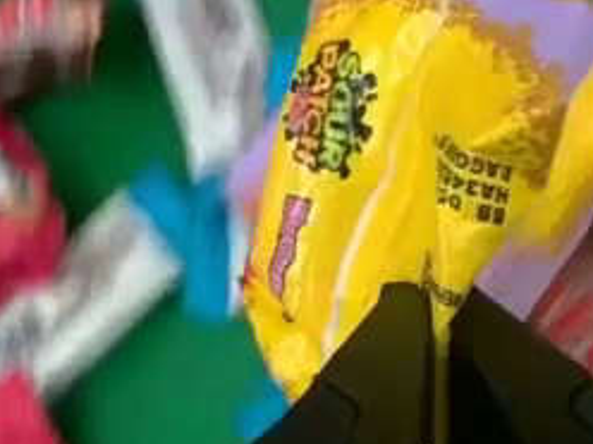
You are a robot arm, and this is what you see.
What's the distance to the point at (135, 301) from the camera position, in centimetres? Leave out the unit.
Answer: 19.1
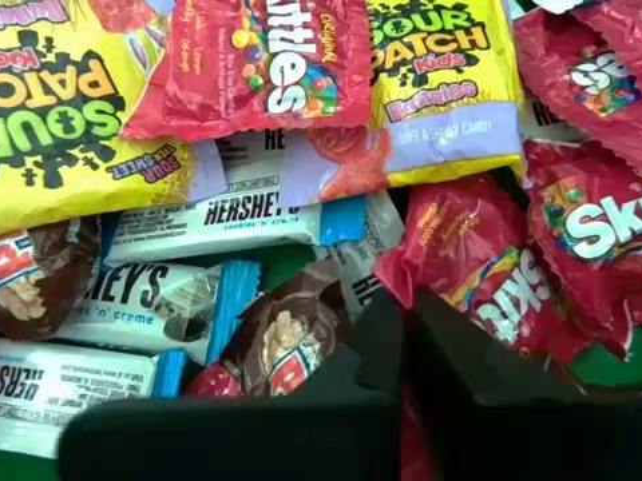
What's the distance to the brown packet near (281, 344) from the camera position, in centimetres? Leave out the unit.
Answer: 11.7
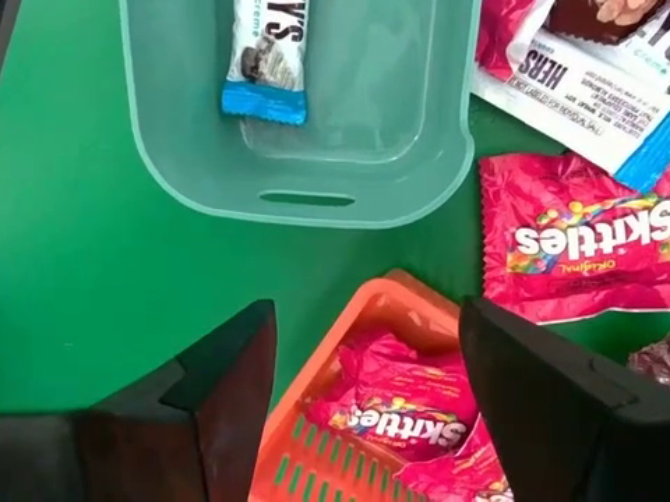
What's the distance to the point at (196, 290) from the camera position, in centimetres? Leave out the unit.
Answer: 22.2
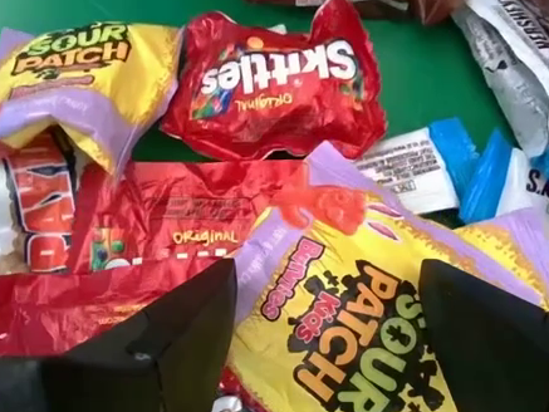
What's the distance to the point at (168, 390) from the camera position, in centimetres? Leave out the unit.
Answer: 6.3
